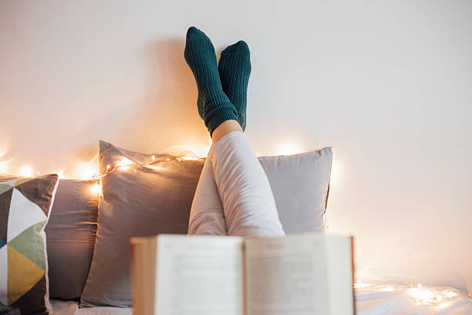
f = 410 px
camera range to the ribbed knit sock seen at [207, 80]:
1016mm
